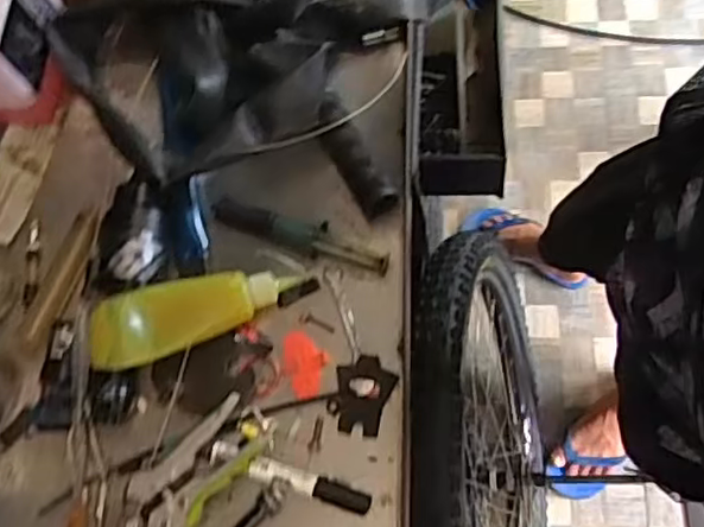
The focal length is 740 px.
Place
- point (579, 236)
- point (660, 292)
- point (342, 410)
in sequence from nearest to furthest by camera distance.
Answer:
point (660, 292)
point (342, 410)
point (579, 236)

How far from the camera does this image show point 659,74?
1517 mm

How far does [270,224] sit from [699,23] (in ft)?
4.31

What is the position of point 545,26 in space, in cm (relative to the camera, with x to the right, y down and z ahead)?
(44.0, -53.8, 160.3)

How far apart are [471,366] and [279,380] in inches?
32.91

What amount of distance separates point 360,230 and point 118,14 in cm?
31.8

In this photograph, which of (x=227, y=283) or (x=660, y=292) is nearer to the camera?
(x=660, y=292)

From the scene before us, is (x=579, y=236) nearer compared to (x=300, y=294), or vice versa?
(x=300, y=294)

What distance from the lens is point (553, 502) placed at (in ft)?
4.34

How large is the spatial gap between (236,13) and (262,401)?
35.9 centimetres

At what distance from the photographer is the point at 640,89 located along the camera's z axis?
1.51 m

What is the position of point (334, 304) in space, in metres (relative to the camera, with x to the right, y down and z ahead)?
(-0.014, 0.032, 0.640)

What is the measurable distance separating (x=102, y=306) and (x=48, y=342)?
0.06 metres

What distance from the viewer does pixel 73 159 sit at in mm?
719

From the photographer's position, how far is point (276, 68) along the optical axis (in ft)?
2.11

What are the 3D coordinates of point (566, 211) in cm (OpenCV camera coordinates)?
(28.4, -7.0, 95.5)

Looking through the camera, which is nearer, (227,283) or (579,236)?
(227,283)

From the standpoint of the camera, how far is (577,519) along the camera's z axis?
51.92 inches

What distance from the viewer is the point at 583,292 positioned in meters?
1.42

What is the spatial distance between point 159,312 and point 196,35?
263 millimetres

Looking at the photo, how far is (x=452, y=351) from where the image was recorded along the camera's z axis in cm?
82.1

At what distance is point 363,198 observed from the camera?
64.8cm

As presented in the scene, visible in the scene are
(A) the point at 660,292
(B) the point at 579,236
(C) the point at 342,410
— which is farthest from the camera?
(B) the point at 579,236
